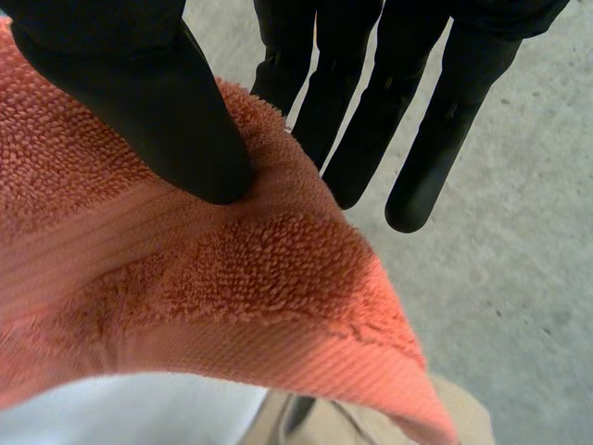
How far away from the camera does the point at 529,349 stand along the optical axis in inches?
22.77

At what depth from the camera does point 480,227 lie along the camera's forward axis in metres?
0.569

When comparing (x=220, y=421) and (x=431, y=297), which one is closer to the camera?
(x=220, y=421)

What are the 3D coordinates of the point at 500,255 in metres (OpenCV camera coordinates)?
(0.324, 0.056, 0.566)

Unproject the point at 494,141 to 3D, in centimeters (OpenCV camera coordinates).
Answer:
(29.7, -11.5, 53.6)

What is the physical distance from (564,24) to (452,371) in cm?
54.9

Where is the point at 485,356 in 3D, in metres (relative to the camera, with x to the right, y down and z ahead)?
(0.322, 0.230, 0.608)

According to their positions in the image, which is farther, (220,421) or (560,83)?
(560,83)

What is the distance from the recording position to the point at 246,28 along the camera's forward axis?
0.634 m

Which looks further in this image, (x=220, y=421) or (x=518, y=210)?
(x=518, y=210)

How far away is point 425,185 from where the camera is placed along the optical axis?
0.119 metres

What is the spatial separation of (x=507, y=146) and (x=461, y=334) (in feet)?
1.029

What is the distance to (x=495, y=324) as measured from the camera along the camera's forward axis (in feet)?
1.939

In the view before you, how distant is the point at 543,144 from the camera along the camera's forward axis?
51.5cm

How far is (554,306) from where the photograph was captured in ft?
1.810

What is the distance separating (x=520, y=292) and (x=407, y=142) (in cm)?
29.5

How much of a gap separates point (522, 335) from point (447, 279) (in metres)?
0.142

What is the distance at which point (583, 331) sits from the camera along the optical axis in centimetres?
54.4

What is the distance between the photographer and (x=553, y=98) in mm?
502

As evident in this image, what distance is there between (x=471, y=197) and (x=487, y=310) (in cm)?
18.8

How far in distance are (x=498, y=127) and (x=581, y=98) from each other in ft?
0.339
